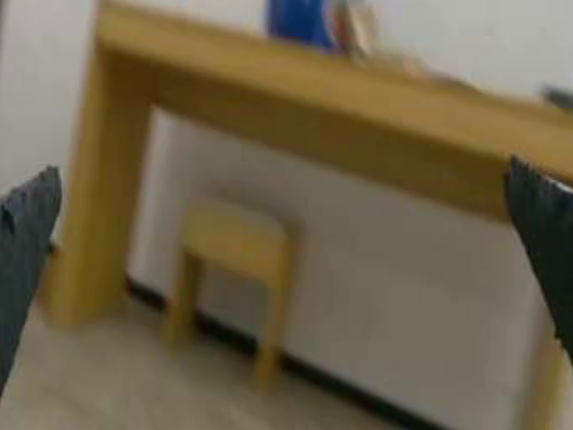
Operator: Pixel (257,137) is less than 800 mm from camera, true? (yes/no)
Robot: No
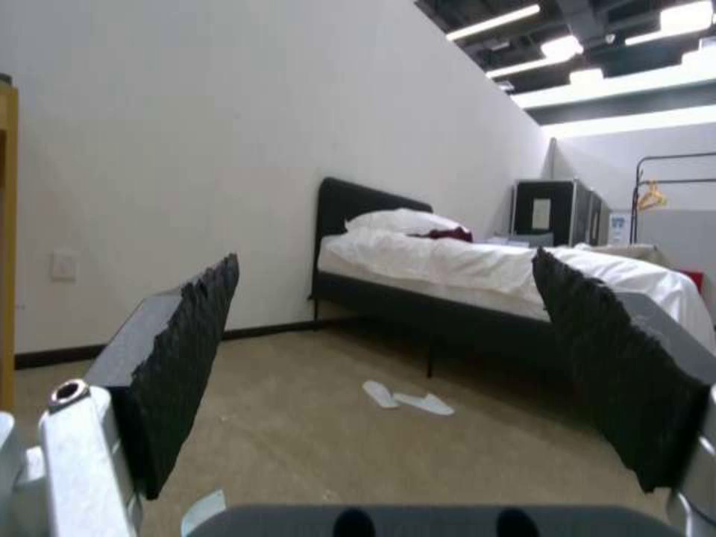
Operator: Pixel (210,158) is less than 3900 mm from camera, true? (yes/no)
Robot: Yes
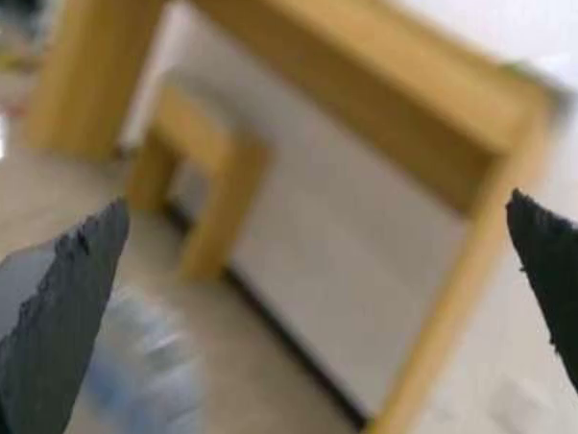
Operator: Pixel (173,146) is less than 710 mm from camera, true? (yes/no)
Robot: No
